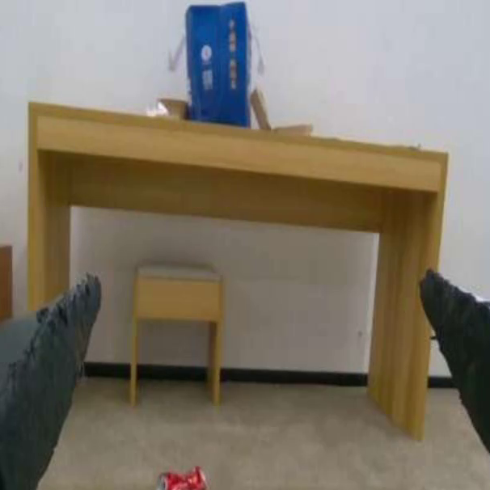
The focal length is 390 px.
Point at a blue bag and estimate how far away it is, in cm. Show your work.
Position in the image: (218, 65)
Opposite edges: (186, 65), (250, 64)
Apparent size = √((250 − 186)² + (65 − 64)²) = 64 px
True size ≈ 21.5 cm
Distance = focal length × true size ÷ apparent size = 390 × 21.5 ÷ 64 = 131.0 cm
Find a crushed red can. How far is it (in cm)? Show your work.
Position in the image: (182, 484)
Opposite edges: (156, 489), (205, 481)
Apparent size = √((205 − 156)² + (489 − 481)²) = 50 px
True size ≈ 12.7 cm
Distance = focal length × true size ÷ apparent size = 390 × 12.7 ÷ 50 = 99.1 cm
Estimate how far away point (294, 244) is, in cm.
179.7
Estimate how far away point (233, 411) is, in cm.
151.3
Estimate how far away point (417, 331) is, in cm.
143.5
